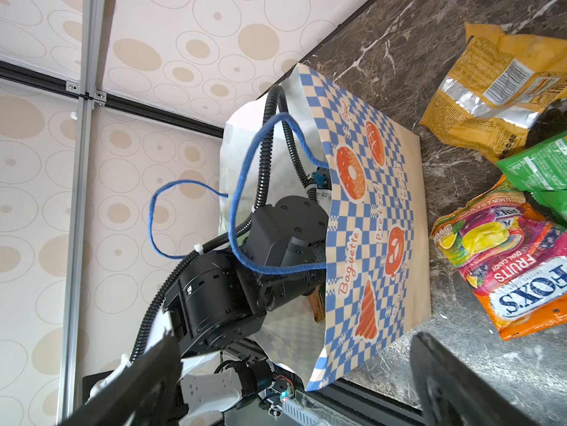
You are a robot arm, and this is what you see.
Q: Of right or left, which half of the picture lacks the orange packet at [539, 277]?
Options: right | left
A: left
Q: Suppose someone nudged the yellow packet at [510, 74] closer to the gripper. In the camera's view, would it shift left or right?
Options: right | left
A: left
Q: Of the two sideways gaps around the green packet at [541, 163], is the gap to the left border the smaller one?
Options: yes | no
A: no
Q: Which side, left or right, should the arm veer to avoid clipping the yellow packet at [510, 74]?
Options: left | right
A: left
